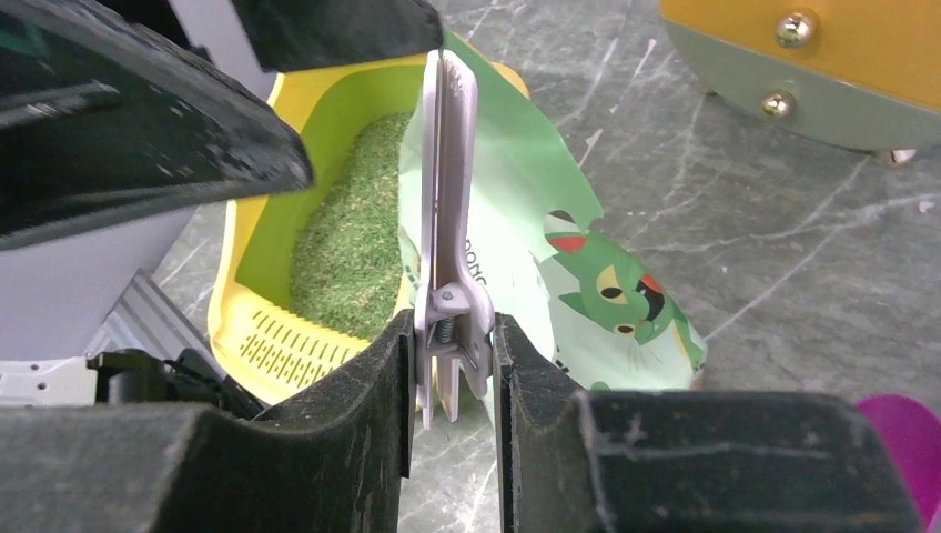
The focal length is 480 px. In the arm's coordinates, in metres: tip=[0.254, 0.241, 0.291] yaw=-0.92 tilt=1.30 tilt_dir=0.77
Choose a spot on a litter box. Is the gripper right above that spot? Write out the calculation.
Litter box: at (275, 350)
Spot straight below the gripper: (460, 324)
Gap right in the picture: about -0.276 m
Gap up in the picture: about 0.059 m, ignoring height (the point only appears below the landing spot because of the viewpoint)
Picture right, in the arm's axes = (cos(yaw), sin(yaw)) = (cos(-0.92), sin(-0.92)) = (0.606, -0.796)
Picture up, in the arm's axes = (-sin(yaw), cos(yaw)) = (0.796, 0.606)
Move = gap right * picture right + gap up * picture up = -0.276 * (0.606, -0.796) + 0.059 * (0.796, 0.606) = (-0.120, 0.255) m
New position = tip + move = (0.254, 0.241) + (-0.120, 0.255) = (0.134, 0.496) m
Length of the move = sqrt((-0.120)^2 + 0.255^2) = 0.282 m
Lined up (within 0.02 m)? 0.282 >= 0.02, so no
